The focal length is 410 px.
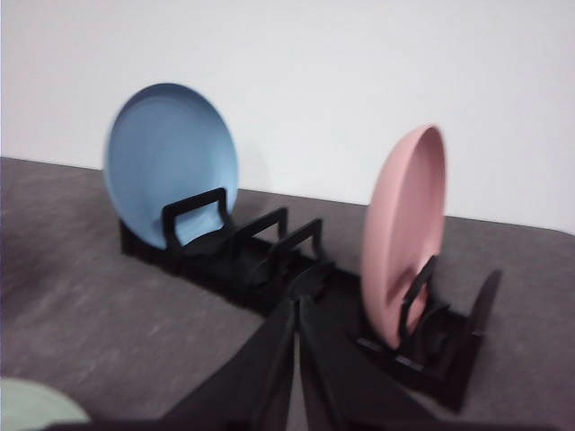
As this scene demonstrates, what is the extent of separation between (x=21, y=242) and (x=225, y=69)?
1.334 feet

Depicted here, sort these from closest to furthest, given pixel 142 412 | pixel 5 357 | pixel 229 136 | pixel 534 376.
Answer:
pixel 142 412 → pixel 5 357 → pixel 534 376 → pixel 229 136

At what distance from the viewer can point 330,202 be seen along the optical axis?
75.2 centimetres

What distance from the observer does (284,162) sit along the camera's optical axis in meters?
0.74

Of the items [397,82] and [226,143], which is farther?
[397,82]

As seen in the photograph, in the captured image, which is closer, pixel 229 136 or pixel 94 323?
pixel 94 323

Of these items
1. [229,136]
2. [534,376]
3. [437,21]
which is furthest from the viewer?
[437,21]

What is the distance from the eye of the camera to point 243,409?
6.9 centimetres

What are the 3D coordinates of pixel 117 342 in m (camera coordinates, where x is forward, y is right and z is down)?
(0.361, -0.157, 0.113)

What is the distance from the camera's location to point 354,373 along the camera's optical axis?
0.266ft

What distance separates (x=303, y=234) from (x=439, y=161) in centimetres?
15.9

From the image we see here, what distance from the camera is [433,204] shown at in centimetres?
43.6

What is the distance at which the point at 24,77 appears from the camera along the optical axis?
74.4 centimetres

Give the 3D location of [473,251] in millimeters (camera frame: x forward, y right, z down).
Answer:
(617, 270, 57)

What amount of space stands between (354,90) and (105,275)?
47.3cm

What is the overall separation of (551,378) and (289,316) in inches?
14.85

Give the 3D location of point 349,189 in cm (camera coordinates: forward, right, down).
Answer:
(74.7, 9.9, -4.7)

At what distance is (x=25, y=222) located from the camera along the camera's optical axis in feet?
1.82

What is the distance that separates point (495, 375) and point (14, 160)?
87.4 centimetres

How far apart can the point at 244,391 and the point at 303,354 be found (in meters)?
0.03

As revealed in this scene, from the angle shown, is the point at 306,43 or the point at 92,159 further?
the point at 92,159

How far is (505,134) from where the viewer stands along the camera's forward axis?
67.9 centimetres

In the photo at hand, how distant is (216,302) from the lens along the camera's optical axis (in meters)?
0.43
